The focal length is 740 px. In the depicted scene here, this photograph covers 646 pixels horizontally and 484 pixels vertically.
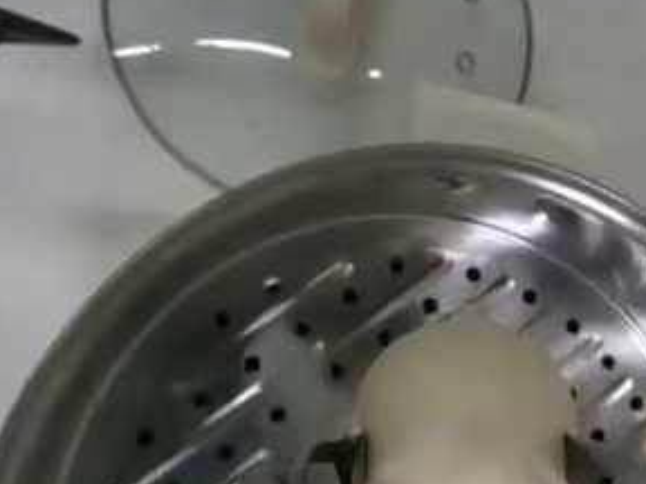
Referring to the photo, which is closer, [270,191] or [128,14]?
[270,191]

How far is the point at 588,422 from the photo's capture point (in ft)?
0.975

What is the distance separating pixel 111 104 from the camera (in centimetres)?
48.5

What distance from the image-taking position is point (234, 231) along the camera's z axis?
0.276 m

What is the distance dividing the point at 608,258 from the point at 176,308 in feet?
0.553

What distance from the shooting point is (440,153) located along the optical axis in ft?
0.860

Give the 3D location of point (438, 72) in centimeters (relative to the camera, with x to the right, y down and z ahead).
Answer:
(7.9, -11.3, 49.3)

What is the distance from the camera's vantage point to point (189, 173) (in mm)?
477

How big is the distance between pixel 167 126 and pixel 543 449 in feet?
1.104

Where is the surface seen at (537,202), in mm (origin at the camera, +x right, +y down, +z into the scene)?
(83, -15, 275)

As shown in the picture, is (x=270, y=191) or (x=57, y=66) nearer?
(x=270, y=191)

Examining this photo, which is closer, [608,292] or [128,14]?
[608,292]

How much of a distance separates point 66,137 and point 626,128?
1.221ft

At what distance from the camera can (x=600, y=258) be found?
281 mm

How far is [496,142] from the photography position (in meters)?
0.280

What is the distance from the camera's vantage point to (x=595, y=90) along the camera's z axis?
1.668ft

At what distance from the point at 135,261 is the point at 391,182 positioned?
94mm
